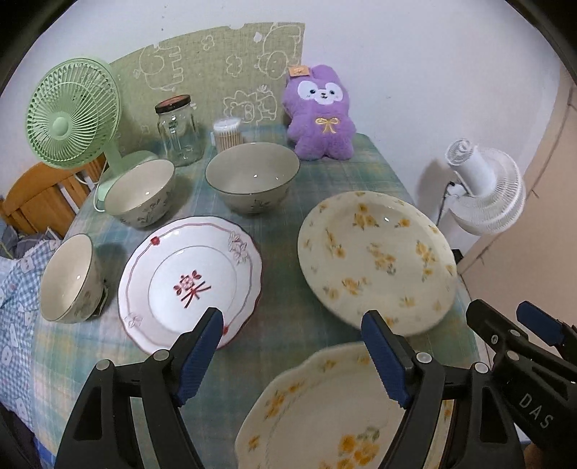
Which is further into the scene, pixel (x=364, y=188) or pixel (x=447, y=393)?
Pixel (x=364, y=188)
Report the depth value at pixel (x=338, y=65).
About 14.0 inches
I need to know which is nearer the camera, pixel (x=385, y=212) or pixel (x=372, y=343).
Pixel (x=372, y=343)
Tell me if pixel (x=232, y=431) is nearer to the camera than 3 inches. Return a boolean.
False
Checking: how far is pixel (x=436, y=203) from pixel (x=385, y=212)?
About 25.6 inches
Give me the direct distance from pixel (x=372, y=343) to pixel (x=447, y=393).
About 1.8 inches
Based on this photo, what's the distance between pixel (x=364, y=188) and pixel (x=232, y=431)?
About 15.3 inches
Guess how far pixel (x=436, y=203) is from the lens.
About 29.1 inches
